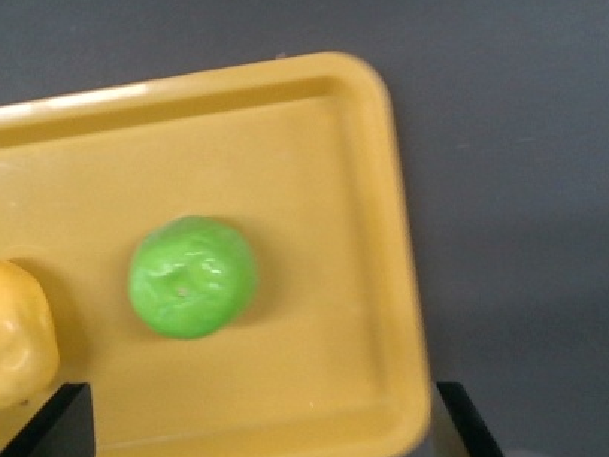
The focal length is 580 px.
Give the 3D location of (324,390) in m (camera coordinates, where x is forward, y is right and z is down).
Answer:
(0.405, 0.014, 0.111)

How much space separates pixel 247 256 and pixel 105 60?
15.8cm

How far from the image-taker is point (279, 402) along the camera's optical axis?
0.41 meters

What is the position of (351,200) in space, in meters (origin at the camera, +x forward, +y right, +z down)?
(0.386, 0.031, -0.019)

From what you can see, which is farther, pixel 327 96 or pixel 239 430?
pixel 239 430

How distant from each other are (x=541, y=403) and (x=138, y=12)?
382 millimetres

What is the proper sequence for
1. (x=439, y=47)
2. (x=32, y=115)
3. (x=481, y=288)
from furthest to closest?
(x=481, y=288)
(x=439, y=47)
(x=32, y=115)

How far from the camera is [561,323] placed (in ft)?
1.33

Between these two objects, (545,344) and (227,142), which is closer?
(227,142)

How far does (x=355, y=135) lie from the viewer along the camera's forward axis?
0.37 metres

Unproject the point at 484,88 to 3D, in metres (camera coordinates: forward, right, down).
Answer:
(0.379, 0.119, -0.092)

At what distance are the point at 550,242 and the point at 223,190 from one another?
0.22 metres

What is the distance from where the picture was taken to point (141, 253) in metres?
0.33

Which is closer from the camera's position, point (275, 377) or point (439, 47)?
point (439, 47)

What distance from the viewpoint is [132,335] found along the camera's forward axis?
0.40 metres

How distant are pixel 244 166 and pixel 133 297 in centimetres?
11.2

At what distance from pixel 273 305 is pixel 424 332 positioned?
0.344ft

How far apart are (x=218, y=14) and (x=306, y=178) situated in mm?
121

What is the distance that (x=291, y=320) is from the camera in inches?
15.63

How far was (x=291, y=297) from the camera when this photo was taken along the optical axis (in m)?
0.40

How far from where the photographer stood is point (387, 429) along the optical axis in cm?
38.8

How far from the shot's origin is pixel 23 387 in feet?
1.12

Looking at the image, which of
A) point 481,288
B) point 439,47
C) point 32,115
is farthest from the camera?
point 481,288
